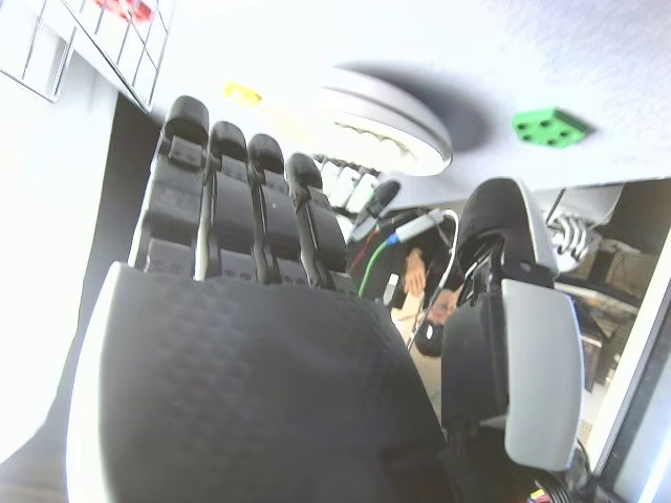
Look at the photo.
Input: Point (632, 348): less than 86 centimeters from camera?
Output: yes
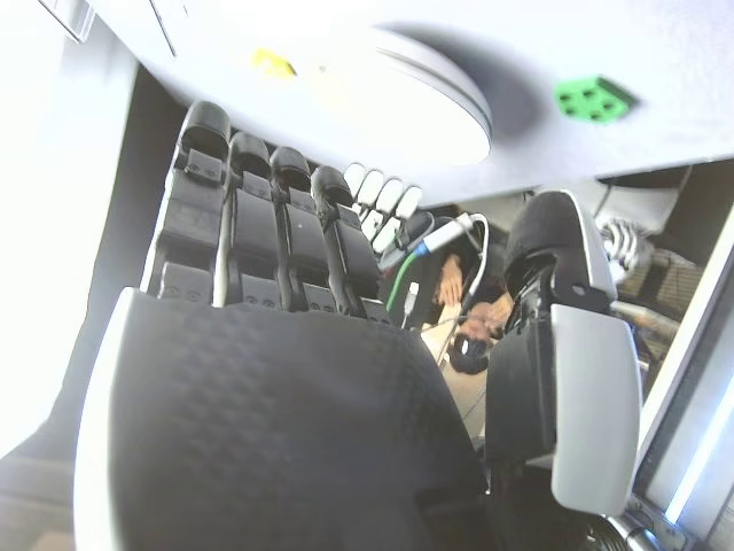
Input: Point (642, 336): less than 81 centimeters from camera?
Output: no
